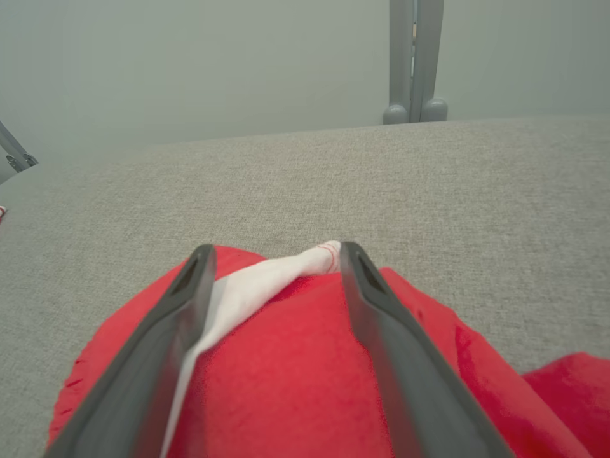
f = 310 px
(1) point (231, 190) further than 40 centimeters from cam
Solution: No.
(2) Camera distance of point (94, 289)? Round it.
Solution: 20 centimeters.
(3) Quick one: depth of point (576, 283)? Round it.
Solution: 16 centimeters.
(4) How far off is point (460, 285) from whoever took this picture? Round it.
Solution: 16 centimeters.
